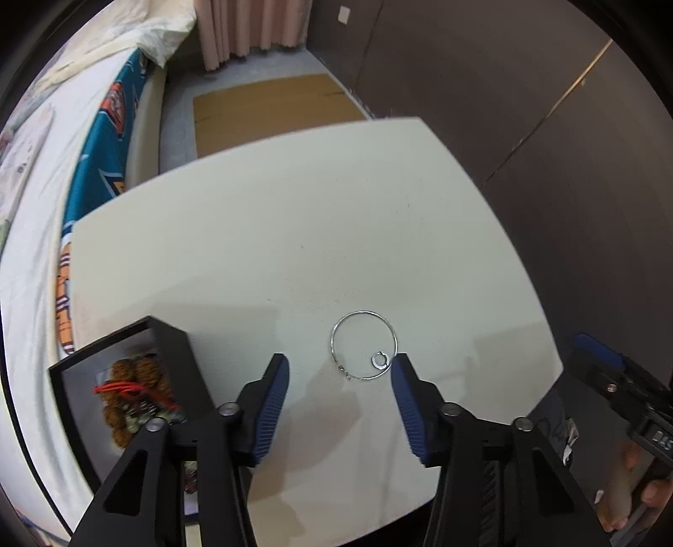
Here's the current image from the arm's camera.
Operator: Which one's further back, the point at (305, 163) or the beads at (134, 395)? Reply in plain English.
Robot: From the camera's viewpoint, the farther of the point at (305, 163) and the beads at (134, 395) is the point at (305, 163).
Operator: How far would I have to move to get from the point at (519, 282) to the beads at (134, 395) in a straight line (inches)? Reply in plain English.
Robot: The real-world distance between the point at (519, 282) and the beads at (134, 395) is approximately 13.4 inches.
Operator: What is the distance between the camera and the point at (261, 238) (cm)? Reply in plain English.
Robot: The point at (261, 238) appears at a camera distance of 19.4 centimeters.
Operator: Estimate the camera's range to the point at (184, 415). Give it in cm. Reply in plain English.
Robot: The point at (184, 415) appears at a camera distance of 9.8 centimeters.
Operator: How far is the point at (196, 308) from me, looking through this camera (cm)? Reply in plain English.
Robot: From where the picture was taken, the point at (196, 308) is about 17.0 centimeters away.
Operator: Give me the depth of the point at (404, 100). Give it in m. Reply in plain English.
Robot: Relative to the camera, the point at (404, 100) sits at a depth of 0.690 meters.
